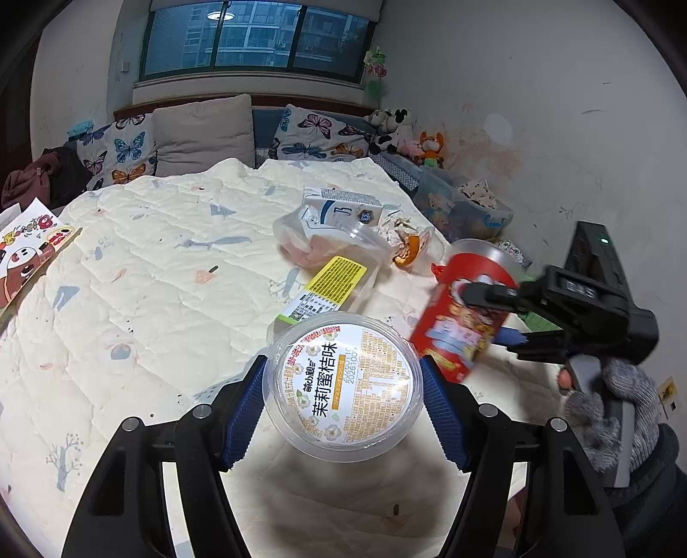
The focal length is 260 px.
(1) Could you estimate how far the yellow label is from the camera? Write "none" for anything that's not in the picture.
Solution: The depth is 22.7cm.
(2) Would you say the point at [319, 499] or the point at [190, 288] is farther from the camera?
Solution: My answer is the point at [190, 288].
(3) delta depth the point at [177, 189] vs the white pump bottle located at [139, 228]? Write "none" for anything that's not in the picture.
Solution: none
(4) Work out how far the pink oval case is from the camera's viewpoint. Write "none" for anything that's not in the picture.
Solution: none
